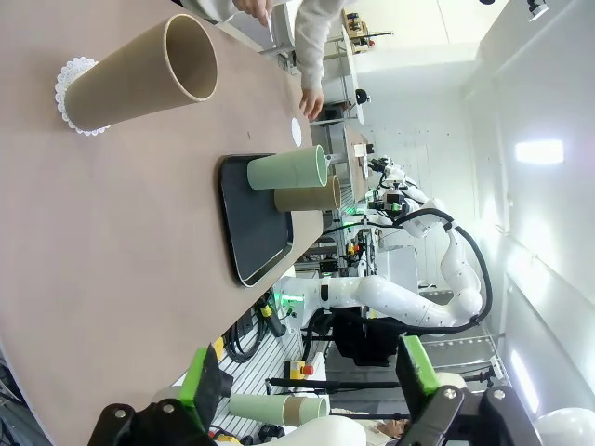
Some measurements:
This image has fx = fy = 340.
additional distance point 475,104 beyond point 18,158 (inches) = 171.8
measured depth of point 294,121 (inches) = 42.3
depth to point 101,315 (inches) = 12.9
